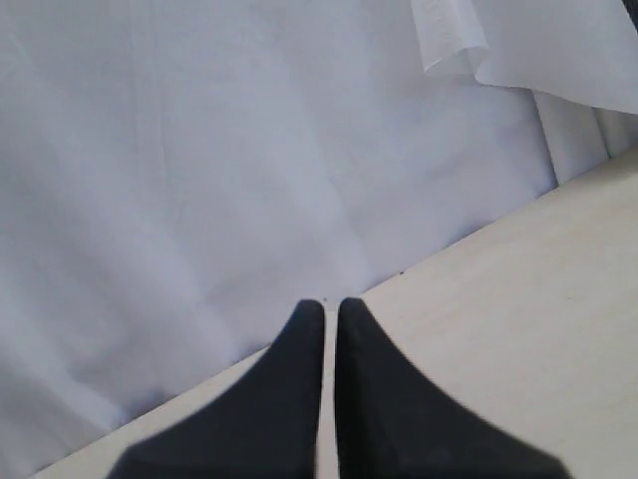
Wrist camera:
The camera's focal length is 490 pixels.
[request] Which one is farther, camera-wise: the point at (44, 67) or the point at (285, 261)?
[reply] The point at (285, 261).
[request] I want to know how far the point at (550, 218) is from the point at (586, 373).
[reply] ~329 mm.
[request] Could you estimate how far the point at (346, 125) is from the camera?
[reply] ~705 mm.
